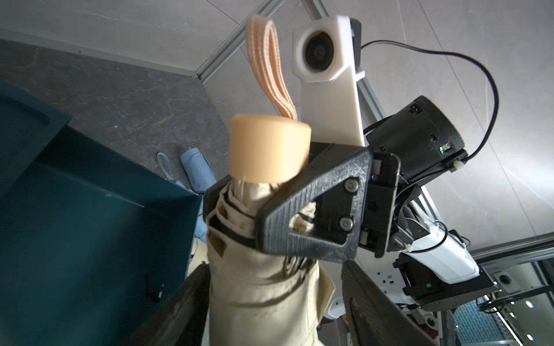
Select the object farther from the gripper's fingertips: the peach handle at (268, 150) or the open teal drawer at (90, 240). The open teal drawer.
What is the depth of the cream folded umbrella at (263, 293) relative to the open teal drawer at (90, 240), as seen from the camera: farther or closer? Closer.
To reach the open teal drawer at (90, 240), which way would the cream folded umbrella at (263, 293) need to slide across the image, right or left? Left.
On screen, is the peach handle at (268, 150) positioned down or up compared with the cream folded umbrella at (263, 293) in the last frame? Up.
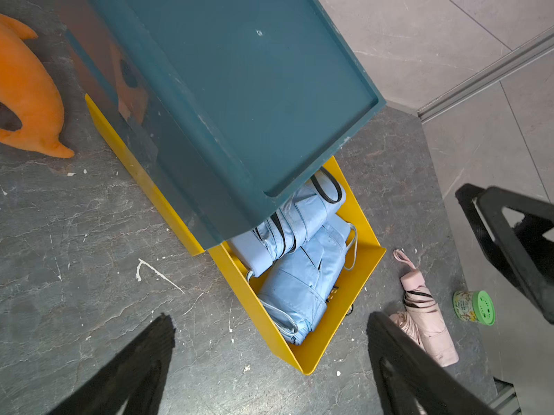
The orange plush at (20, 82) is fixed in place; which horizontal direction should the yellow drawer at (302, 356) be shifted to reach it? Left.
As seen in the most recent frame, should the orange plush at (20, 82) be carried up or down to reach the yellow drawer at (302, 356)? Down.
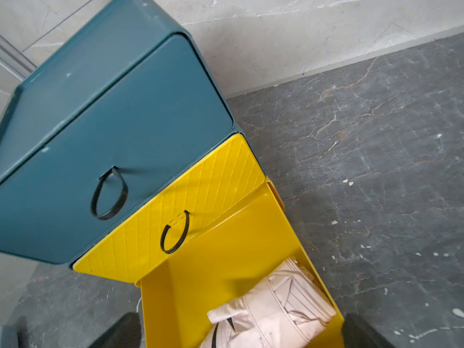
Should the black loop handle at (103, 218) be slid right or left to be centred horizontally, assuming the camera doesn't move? Right.
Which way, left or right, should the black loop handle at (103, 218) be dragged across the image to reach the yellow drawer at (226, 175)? Right.
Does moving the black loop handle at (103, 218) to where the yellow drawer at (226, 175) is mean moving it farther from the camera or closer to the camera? Farther.
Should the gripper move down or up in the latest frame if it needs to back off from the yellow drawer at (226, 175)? Down.
